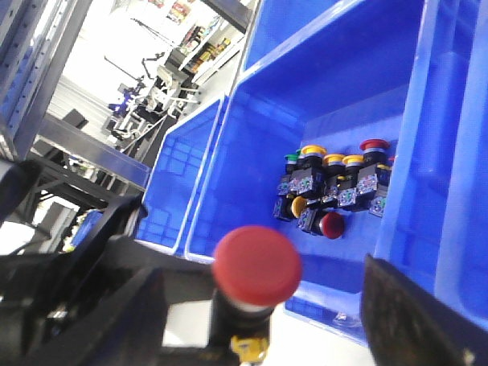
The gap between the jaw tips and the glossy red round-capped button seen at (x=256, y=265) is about 4.2 cm.
